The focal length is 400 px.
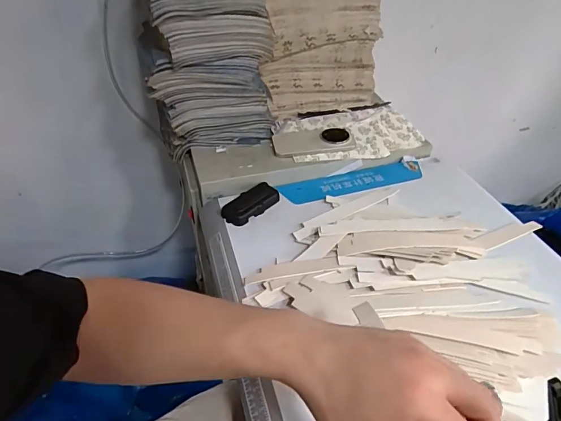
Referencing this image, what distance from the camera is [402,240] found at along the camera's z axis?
0.624 m

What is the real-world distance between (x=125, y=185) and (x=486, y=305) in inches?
39.57

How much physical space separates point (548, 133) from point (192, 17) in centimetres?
140.2

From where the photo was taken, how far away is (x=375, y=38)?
0.824 m

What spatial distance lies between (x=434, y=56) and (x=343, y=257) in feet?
2.682

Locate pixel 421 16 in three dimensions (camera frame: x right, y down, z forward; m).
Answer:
(0.353, -0.488, 1.010)

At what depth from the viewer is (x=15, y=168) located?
1.216 metres

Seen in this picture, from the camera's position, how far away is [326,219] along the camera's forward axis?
66.9 centimetres

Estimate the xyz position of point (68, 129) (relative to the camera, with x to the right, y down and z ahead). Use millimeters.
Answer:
(-577, -221, 1093)

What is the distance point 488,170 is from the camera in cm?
158.7

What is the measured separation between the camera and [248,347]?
0.995 ft

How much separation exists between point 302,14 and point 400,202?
1.315 ft

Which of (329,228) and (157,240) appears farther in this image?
(157,240)

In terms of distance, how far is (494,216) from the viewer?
696 millimetres

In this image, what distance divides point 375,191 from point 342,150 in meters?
0.110

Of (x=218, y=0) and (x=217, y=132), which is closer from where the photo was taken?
(x=218, y=0)

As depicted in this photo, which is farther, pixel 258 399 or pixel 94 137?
pixel 94 137

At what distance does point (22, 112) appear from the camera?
1080 millimetres

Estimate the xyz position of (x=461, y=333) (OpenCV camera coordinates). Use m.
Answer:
(0.231, 0.157, 0.511)

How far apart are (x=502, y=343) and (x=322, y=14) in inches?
25.15

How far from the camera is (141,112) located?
3.119 feet

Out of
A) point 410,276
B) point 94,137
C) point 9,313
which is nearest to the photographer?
point 9,313

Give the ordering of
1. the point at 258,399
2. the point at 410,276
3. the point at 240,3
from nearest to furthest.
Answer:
1. the point at 258,399
2. the point at 410,276
3. the point at 240,3
